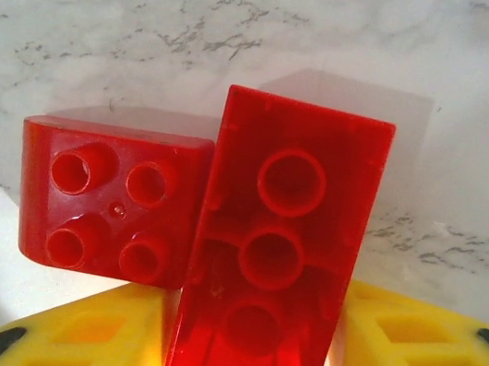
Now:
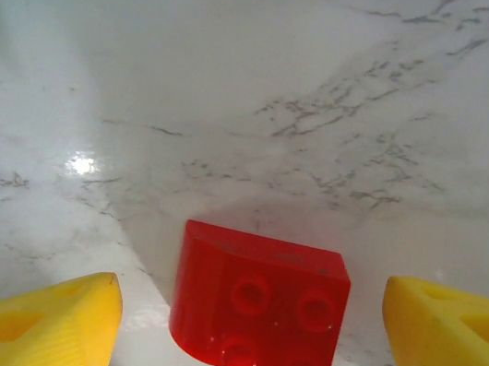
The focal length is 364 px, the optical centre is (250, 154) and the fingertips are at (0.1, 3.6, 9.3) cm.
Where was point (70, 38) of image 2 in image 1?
out of view
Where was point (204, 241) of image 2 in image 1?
[30, 119]
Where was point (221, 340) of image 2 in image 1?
[52, 230]
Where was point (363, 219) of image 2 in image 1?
[224, 74]
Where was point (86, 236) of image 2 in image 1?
out of view
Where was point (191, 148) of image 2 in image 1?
[21, 30]
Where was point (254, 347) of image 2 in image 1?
[86, 233]
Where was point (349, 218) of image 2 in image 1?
[207, 75]
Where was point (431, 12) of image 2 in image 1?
out of view
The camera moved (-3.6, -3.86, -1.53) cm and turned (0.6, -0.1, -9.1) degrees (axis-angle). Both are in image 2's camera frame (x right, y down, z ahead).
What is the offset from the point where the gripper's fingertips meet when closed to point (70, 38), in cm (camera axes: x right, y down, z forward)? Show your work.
Same point in image 1: out of view, so can't triangulate
Depth by eye: about 11.0 cm
Right of the camera = (x - centre x) * depth / focal length = (70 - 250) * 11.0 / 364 = -5.4 cm
Down from the camera = (y - centre y) * depth / focal length = (38 - 154) * 11.0 / 364 = -3.5 cm
From the fingertips = (right, down, depth) - fingertips = (-5.4, -3.5, 11.0) - (0.1, 3.6, 9.3) = (-5.5, -7.1, 1.7) cm
Would closing now pinch that exact spot? no
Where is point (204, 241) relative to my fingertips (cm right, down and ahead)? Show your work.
Same point in image 1: (30, 119)
Lens distortion: small
Without the rotation = (30, 119) rotated by (-0.6, 0.1, 9.1) degrees = (39, 89)
Parallax in x = 39 - 204 = -165 px
Pixels from centre = 39 - 250 = -211 px
Depth = (focal length * move right - pixels from centre * move ahead) / parallax = (364 * (-3.6) - (-211) * (-1.53)) / (-165) = (-1310.4 - 322.83) / (-165) = -1633.23 / (-165) = 9.9 cm
Right of the camera = (x - centre x) * depth / focal length = (204 - 250) * 9.9 / 364 = -1.3 cm
Down from the camera = (y - centre y) * depth / focal length = (241 - 154) * 9.9 / 364 = 2.4 cm
From the fingertips = (right, down, depth) - fingertips = (-1.3, 2.4, 9.9) - (0.1, 3.6, 9.3) = (-1.4, -1.2, 0.6) cm
Would closing now pinch that exact spot? maybe
